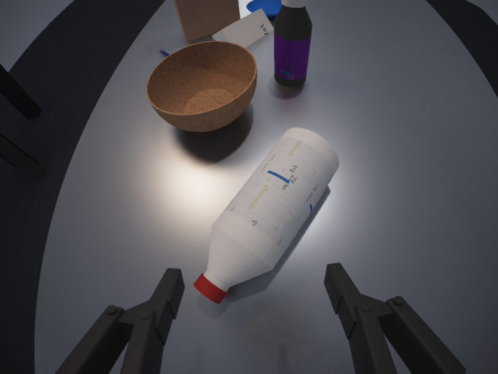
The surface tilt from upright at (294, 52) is 0°.
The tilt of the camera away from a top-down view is 24°.
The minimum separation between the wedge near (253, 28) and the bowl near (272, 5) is 0.019 meters.
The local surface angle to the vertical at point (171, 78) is 19°.
